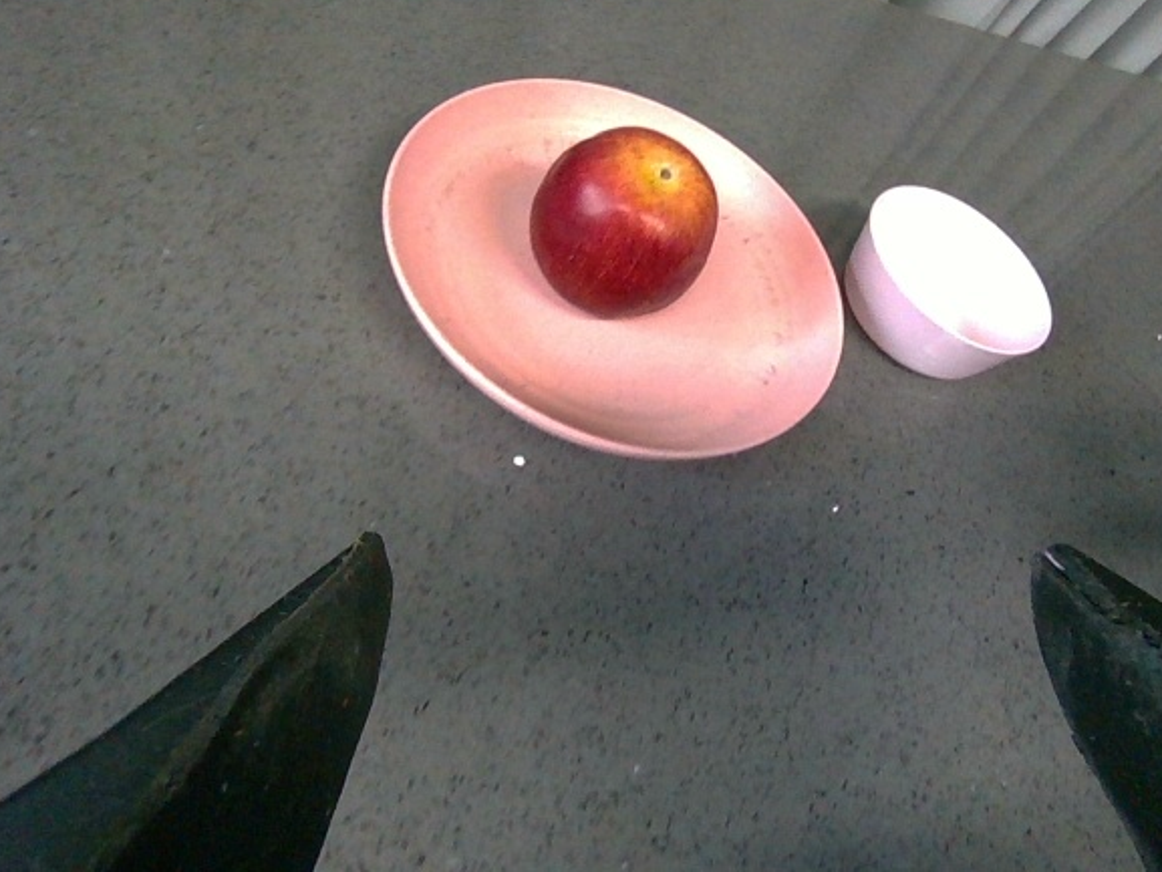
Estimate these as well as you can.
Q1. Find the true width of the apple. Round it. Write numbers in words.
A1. eight centimetres

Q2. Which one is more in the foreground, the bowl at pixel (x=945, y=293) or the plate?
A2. the plate

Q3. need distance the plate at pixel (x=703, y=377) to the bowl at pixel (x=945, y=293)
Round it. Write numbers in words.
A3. twenty centimetres

